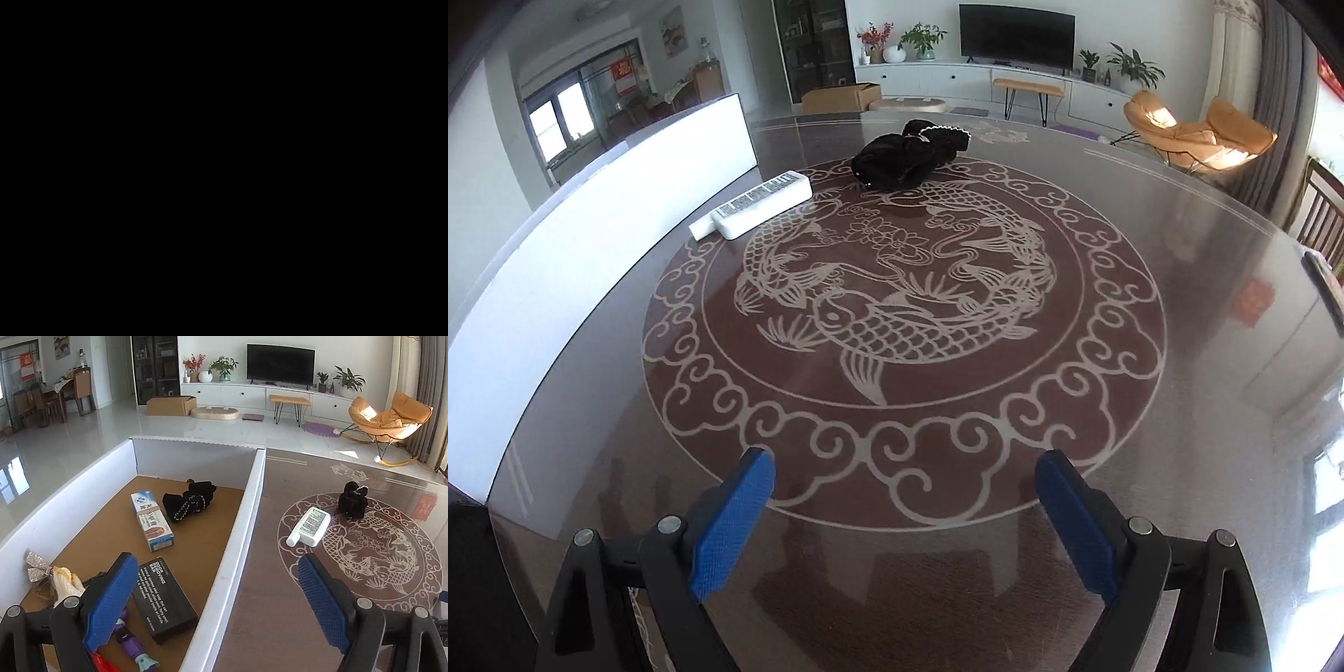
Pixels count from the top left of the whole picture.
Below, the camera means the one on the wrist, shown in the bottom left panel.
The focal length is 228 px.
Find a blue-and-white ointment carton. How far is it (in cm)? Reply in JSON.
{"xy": [152, 525], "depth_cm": 35.4}
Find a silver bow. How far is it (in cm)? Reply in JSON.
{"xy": [37, 567], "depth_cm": 22.6}
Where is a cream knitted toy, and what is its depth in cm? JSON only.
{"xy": [65, 581], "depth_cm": 20.9}
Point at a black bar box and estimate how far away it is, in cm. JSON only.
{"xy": [162, 598], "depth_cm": 23.6}
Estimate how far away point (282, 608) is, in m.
0.259
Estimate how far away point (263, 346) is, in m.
2.402
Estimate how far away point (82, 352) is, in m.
3.157
